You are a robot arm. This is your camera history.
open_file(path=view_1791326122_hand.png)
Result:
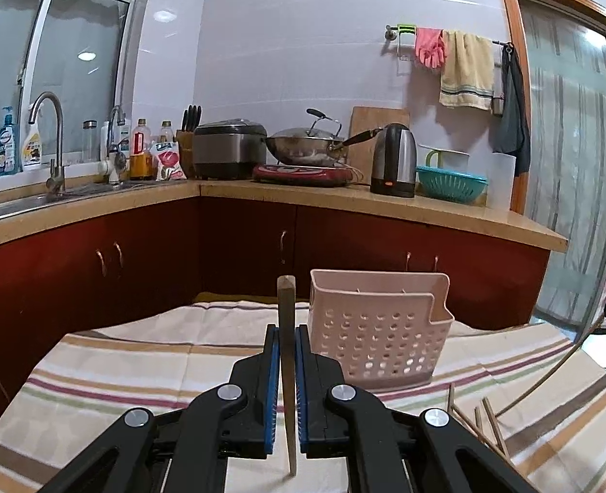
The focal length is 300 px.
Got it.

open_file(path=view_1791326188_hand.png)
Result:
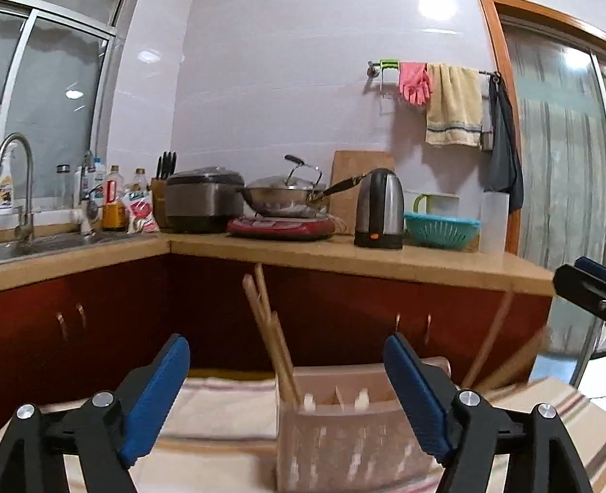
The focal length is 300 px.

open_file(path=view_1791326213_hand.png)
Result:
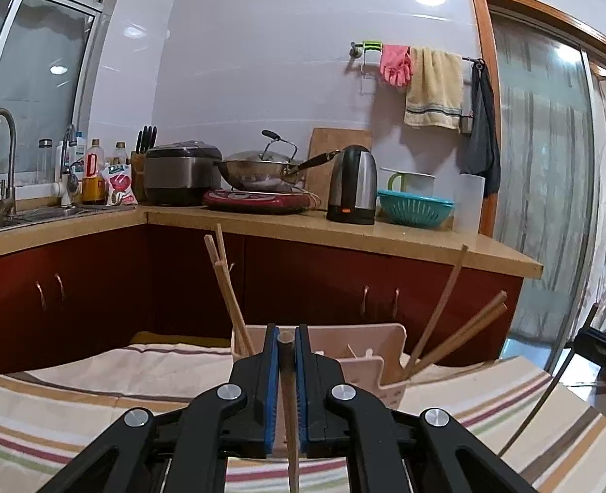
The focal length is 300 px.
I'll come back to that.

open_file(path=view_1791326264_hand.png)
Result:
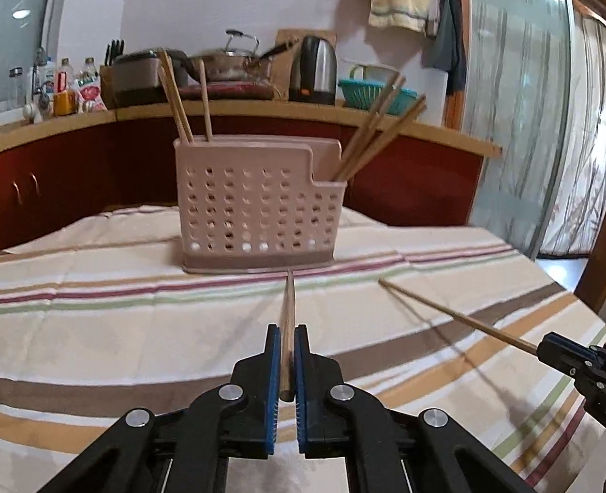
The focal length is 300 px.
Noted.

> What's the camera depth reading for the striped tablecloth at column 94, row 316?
About 23.7 cm
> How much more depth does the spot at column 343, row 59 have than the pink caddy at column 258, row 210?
About 77.7 cm
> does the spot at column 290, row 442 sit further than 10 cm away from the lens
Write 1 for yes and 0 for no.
1
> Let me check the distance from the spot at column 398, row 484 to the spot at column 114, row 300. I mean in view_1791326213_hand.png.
About 92.1 cm
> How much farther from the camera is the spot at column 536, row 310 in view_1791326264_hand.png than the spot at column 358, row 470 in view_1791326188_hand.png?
9.1 cm
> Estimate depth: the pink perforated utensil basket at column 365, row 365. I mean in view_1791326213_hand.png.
About 25.2 cm
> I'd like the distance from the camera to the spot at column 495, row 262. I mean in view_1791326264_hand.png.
About 44.4 cm
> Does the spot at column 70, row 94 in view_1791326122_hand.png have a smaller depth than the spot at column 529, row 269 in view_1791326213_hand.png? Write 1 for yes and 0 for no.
0
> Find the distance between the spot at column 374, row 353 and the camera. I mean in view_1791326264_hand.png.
About 24.7 cm
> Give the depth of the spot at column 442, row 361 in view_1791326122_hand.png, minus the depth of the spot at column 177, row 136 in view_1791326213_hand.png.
-102.5 cm
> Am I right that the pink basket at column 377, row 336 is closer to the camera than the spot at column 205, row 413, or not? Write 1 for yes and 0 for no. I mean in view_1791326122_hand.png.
0
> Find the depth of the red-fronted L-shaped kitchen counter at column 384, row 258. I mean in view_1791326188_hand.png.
About 70.3 cm
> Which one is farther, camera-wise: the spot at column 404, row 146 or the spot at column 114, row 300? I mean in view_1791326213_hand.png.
The spot at column 404, row 146
